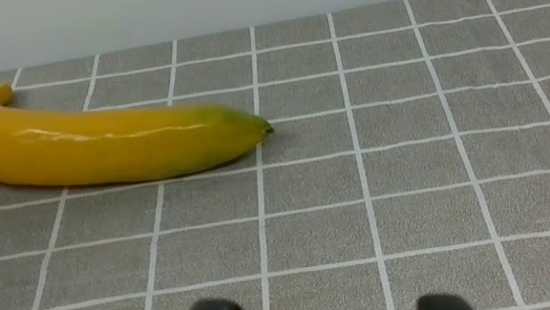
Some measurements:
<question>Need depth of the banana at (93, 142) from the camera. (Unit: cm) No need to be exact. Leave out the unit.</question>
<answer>45</answer>
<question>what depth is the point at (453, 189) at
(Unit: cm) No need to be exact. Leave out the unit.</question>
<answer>42</answer>
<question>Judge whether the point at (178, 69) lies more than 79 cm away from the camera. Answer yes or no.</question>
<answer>No.</answer>
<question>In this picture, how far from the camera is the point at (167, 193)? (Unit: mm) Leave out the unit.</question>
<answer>453</answer>
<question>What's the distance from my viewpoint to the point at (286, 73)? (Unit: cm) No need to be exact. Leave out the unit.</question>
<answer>53</answer>
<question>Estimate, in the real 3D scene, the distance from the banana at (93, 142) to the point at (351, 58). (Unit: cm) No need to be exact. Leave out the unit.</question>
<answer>16</answer>
